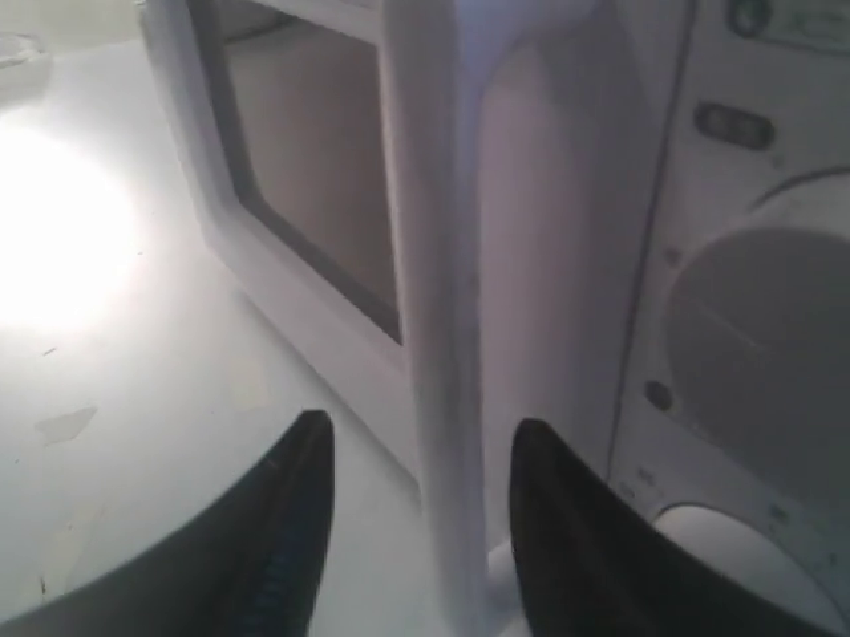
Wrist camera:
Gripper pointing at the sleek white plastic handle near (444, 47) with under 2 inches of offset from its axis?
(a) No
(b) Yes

a

